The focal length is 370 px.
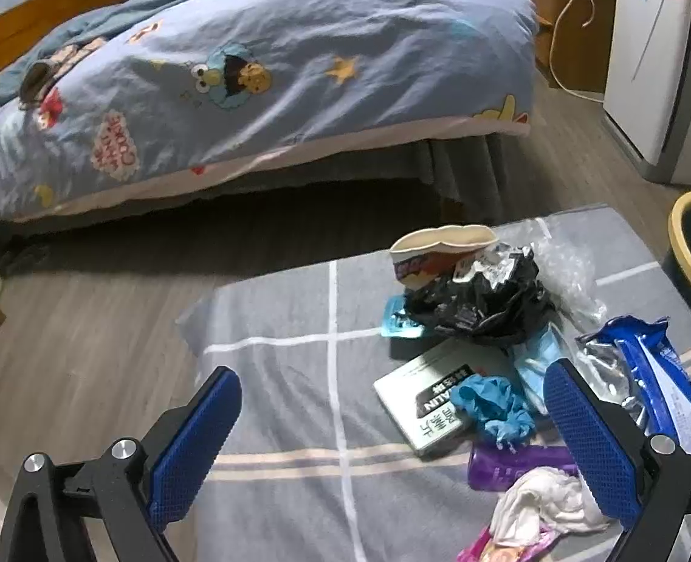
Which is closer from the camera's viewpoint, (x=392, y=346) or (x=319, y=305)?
(x=392, y=346)

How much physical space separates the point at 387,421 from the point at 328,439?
5.1 cm

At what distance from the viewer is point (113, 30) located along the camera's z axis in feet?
2.38

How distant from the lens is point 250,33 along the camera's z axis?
0.50m

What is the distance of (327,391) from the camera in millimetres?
319

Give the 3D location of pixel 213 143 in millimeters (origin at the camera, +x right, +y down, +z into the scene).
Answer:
(-241, -239, 608)

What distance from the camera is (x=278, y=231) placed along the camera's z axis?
835 millimetres

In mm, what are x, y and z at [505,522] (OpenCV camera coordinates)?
(102, 167, 198)

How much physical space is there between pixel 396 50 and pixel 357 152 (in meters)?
0.20

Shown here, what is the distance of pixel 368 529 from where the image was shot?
0.23 m

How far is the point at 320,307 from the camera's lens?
383 mm

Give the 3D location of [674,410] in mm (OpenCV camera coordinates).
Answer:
(228, 98, 176)

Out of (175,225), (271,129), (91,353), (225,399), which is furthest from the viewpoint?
(175,225)

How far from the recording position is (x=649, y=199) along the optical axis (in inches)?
27.39

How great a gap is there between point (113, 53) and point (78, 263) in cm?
63.6

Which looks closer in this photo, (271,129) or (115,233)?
(271,129)

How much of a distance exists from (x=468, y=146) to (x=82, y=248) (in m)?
1.14

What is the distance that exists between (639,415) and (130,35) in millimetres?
1059

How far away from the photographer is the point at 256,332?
0.37 m

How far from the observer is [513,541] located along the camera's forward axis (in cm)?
19.2

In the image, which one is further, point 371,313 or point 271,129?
point 271,129

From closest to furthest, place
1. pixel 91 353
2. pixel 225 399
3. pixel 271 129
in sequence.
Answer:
1. pixel 225 399
2. pixel 271 129
3. pixel 91 353

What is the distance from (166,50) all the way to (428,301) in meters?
0.66
